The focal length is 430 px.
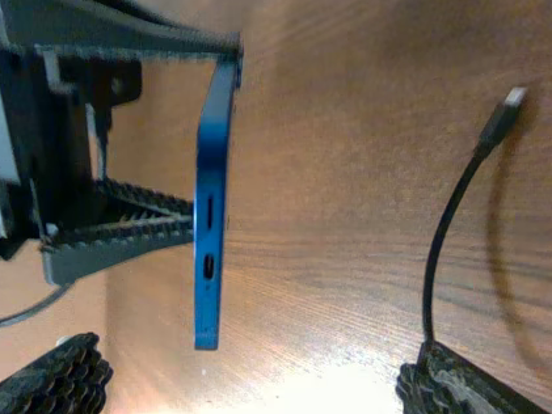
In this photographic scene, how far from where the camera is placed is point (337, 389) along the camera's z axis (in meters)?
0.280

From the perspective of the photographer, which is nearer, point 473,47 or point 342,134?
point 473,47

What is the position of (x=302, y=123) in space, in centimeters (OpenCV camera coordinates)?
(1.9, -6.2, 31.8)

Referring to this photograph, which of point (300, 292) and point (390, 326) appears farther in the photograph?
point (300, 292)

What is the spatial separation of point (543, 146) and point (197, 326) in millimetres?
157

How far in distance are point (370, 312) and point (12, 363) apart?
788 millimetres

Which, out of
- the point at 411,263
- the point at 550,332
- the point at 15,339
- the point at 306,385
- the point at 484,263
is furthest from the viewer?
the point at 15,339

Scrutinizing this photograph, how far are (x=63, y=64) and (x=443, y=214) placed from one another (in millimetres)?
191

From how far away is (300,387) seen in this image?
1.025ft

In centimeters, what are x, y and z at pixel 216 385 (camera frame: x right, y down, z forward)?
(-6.0, 18.1, 42.9)

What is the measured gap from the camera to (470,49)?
206 millimetres

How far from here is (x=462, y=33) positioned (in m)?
0.210

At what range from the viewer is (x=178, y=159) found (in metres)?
0.524

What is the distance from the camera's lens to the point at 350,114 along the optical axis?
27.5 cm

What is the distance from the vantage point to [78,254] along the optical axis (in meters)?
0.176

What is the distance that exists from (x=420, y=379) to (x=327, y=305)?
0.199m

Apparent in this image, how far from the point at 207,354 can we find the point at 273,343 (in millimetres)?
133

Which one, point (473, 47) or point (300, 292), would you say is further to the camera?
point (300, 292)

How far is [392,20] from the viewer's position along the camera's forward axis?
0.247 meters

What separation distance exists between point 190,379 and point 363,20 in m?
0.412

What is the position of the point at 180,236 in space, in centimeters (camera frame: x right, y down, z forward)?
(-4.3, 1.3, 19.0)

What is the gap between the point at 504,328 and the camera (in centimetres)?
19.2

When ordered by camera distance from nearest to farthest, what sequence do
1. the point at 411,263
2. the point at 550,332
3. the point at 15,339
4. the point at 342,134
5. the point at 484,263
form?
the point at 550,332, the point at 484,263, the point at 411,263, the point at 342,134, the point at 15,339
